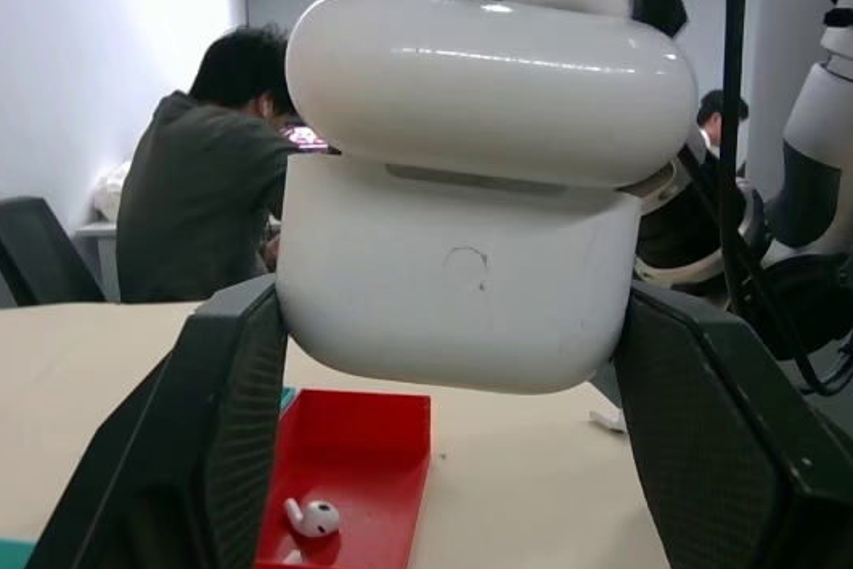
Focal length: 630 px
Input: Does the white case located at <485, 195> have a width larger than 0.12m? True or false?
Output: false
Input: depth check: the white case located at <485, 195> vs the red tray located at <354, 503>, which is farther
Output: the red tray
